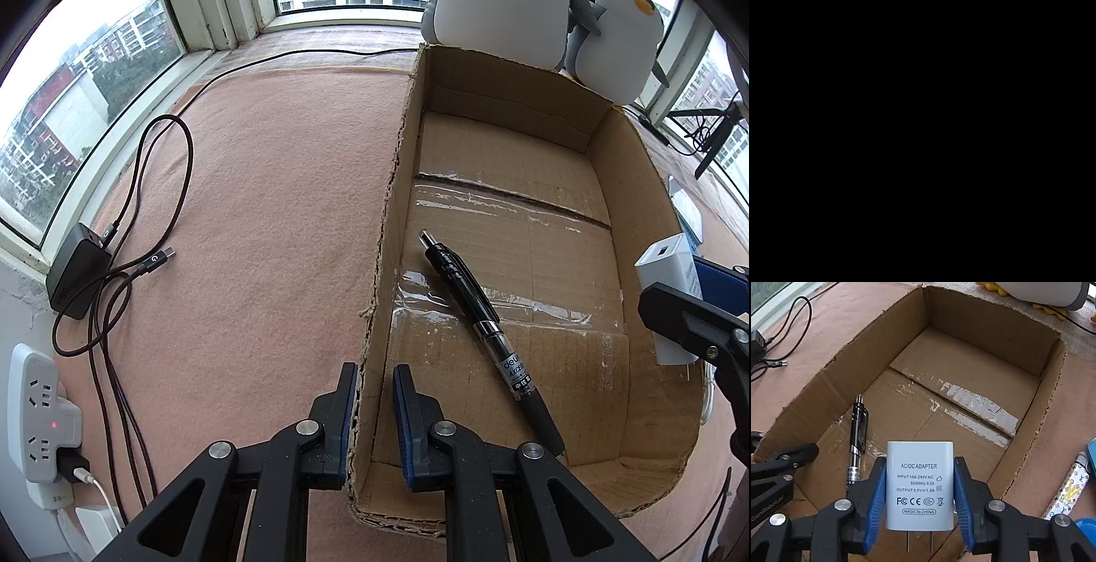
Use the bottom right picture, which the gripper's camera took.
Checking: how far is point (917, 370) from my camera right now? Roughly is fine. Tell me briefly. The depth of point (917, 370) is 23 cm.
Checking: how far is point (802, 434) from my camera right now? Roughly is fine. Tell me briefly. The depth of point (802, 434) is 19 cm.
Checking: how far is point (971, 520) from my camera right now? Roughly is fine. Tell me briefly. The depth of point (971, 520) is 8 cm.
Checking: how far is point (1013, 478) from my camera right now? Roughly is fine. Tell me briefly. The depth of point (1013, 478) is 12 cm.
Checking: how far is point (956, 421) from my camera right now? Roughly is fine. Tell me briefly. The depth of point (956, 421) is 21 cm.
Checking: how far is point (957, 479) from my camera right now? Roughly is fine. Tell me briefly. The depth of point (957, 479) is 10 cm.
